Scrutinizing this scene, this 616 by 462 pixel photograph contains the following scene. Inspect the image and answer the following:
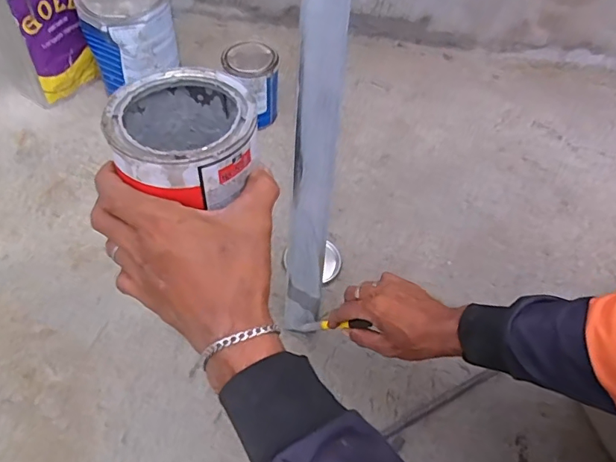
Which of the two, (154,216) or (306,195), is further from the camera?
(306,195)

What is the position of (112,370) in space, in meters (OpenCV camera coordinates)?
(-0.271, 0.192, 0.662)

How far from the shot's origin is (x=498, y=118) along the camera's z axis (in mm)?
1025

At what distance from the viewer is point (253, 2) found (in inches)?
43.76

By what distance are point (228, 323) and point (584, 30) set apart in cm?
112.8

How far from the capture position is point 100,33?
2.719ft

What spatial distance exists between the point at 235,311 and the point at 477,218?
26.88 inches

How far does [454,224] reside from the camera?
858 mm

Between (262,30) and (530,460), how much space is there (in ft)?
3.269

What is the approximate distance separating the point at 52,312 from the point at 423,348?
0.528m

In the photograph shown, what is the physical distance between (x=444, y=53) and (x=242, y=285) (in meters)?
1.015

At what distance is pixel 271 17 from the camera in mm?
1130

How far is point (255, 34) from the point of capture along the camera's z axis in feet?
3.729

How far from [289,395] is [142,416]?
44.7 centimetres

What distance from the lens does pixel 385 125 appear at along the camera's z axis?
38.92 inches

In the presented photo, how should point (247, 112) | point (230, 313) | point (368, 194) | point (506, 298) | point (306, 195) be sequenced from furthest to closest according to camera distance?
point (368, 194) → point (506, 298) → point (306, 195) → point (247, 112) → point (230, 313)

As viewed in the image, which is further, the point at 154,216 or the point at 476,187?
the point at 476,187

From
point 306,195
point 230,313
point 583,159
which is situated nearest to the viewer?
point 230,313

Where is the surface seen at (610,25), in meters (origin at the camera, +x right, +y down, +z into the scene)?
(0.638, -0.434, 1.058)

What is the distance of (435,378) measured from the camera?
70.3cm

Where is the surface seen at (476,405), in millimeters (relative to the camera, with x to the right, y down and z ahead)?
(231, 239, 685)

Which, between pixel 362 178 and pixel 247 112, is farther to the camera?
pixel 362 178

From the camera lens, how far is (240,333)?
0.277 meters
